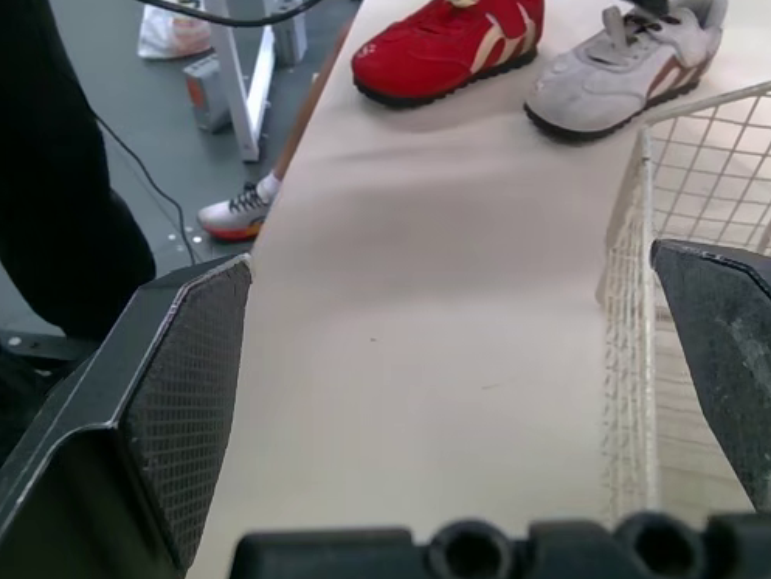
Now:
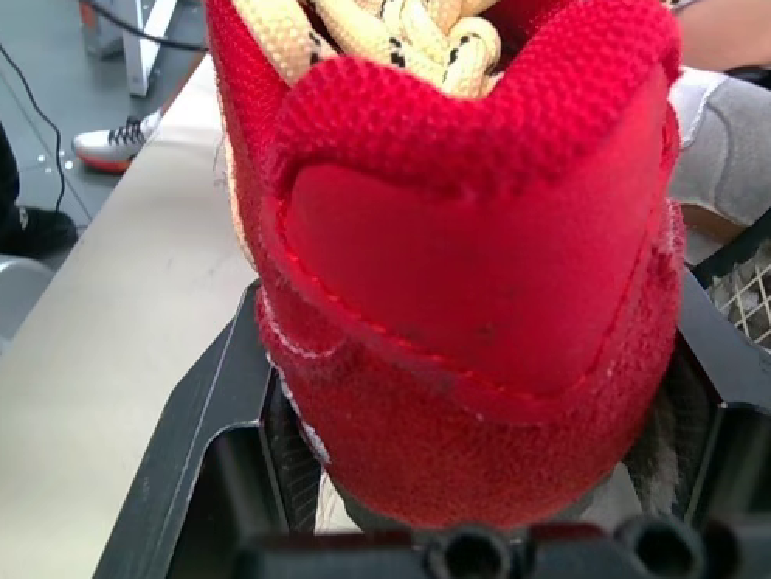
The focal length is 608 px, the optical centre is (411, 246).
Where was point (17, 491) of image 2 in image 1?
out of view
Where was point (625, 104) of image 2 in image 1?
out of view
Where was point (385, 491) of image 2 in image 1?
out of view
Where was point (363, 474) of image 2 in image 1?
out of view
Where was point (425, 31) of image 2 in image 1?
out of view
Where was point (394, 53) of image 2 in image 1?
out of view
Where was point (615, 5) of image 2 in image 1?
out of view
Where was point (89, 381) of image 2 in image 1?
[253, 498]
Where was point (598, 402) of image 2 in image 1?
out of view
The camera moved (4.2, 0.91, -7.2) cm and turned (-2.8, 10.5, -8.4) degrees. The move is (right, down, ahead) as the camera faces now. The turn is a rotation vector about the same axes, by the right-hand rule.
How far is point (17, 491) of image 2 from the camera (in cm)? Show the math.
In image 1: out of view, so can't triangulate
Estimated depth ≈ 26.6 cm
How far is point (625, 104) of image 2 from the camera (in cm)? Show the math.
In image 1: out of view, so can't triangulate
Estimated depth ≈ 5.5 cm
